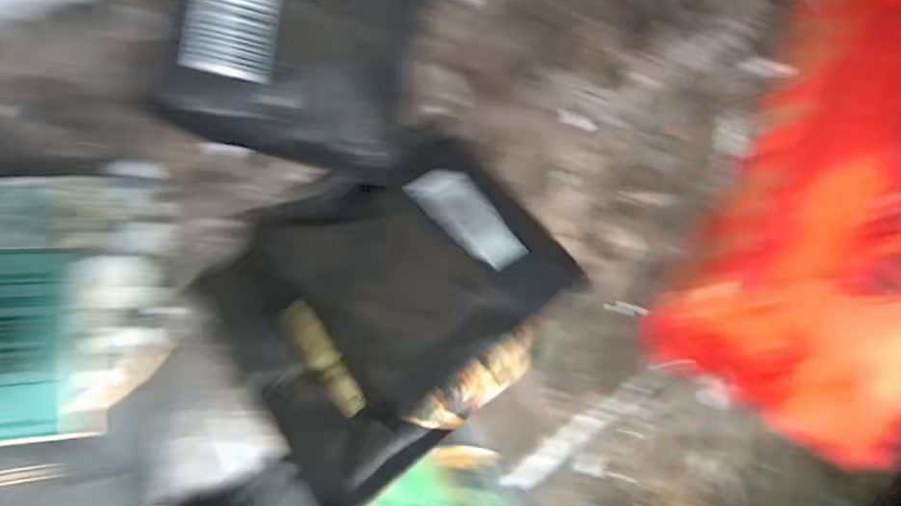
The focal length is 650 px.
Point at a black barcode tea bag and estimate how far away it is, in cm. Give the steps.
Pixel: (299, 11)
Endpoints: (181, 8), (404, 76)
Apparent size = √((404 - 181)² + (76 - 8)²) = 233 px
Actual size ≈ 7.8 cm
Distance = focal length × actual size / apparent size = 650 × 7.8 / 233 = 21.8 cm
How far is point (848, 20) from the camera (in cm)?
15.2
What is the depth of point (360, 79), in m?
0.226
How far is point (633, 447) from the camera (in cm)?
27.4
